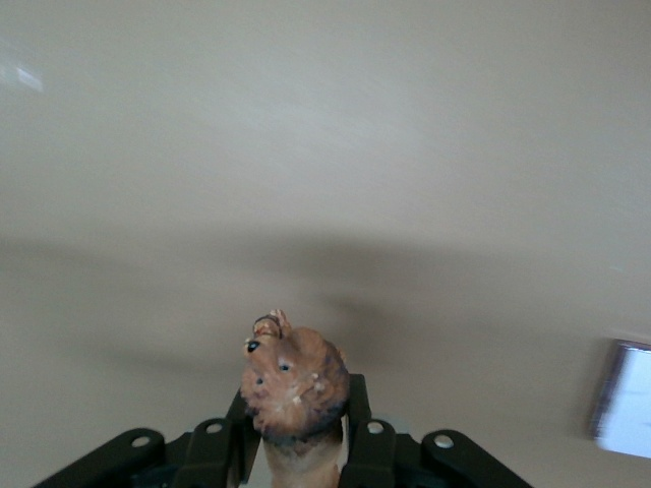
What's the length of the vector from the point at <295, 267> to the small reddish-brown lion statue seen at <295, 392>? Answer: ~7.8 inches
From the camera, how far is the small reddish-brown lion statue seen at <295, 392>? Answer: That's 4.3 inches.
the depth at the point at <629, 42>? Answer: About 10.7 inches.
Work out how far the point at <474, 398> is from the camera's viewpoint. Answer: About 12.5 inches.
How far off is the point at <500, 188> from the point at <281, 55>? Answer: Roughly 7.3 inches.
